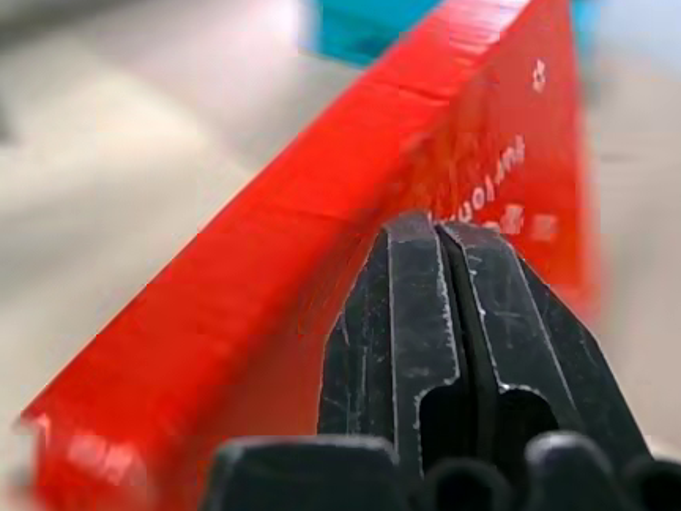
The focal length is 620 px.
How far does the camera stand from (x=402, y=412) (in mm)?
61

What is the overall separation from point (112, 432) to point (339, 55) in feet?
1.518

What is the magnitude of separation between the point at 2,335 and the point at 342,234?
261mm

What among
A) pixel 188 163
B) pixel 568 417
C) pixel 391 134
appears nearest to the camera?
pixel 568 417

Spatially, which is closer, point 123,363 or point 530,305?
point 530,305

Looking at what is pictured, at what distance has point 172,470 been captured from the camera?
0.384 ft

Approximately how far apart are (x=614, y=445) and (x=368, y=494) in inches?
1.00

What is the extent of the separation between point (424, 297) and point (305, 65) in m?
0.484

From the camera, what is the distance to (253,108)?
0.484 m

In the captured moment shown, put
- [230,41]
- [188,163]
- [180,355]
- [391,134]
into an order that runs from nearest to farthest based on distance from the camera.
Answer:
[180,355] < [391,134] < [188,163] < [230,41]

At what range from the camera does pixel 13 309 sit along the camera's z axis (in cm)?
34.4

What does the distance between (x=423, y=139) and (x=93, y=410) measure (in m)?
0.098

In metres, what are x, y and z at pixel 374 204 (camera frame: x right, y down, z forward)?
(0.008, -0.012, 0.148)

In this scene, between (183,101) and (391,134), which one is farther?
(183,101)

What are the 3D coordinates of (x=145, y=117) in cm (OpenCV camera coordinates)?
(-14.2, -10.2, 46.4)

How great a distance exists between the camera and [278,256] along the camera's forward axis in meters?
0.142

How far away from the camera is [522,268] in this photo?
0.080m

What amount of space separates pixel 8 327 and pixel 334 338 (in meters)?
0.312

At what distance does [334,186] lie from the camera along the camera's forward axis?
153mm

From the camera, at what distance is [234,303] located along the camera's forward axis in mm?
135

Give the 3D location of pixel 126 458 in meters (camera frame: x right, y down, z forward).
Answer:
(-0.037, 0.035, 0.116)

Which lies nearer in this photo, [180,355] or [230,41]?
[180,355]

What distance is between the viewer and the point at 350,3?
1.603ft
